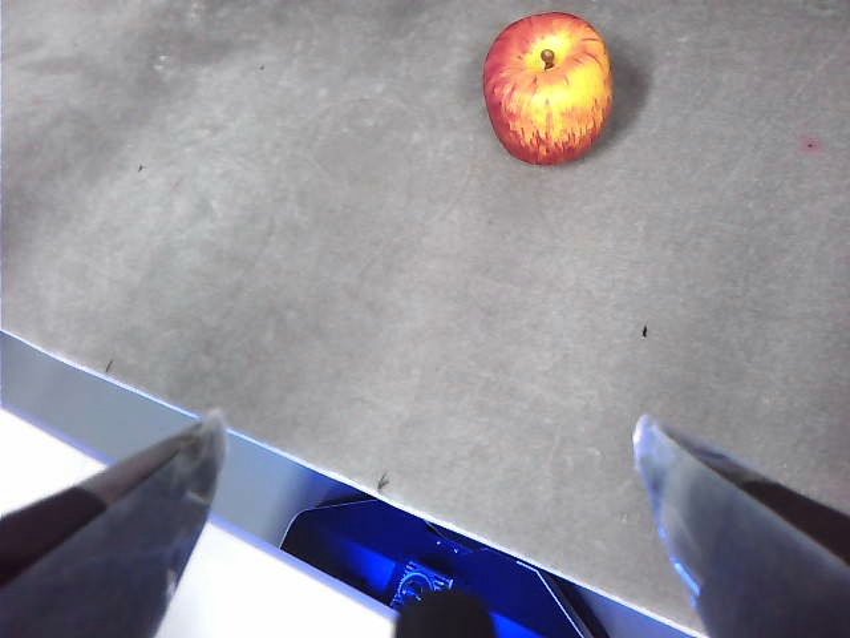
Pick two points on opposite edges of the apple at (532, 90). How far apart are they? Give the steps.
Physical span ≈ 6.7 cm
Edge pixels: (484, 98), (613, 79)
Span in pixels = sqrt((613 - 484)^2 + (98 - 79)^2) = 130 px
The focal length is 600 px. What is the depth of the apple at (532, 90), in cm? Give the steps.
Distance from the camera = focal length * physical span / span in pixels = 600 * 6.7 / 130 = 30.9 cm
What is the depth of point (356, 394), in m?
0.354
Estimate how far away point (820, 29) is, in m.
0.336
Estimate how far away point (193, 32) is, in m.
0.502
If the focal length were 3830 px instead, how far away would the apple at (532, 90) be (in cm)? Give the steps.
Distance from the camera = focal length * physical span / span in pixels = 3830 * 6.7 / 130 = 197.4 cm
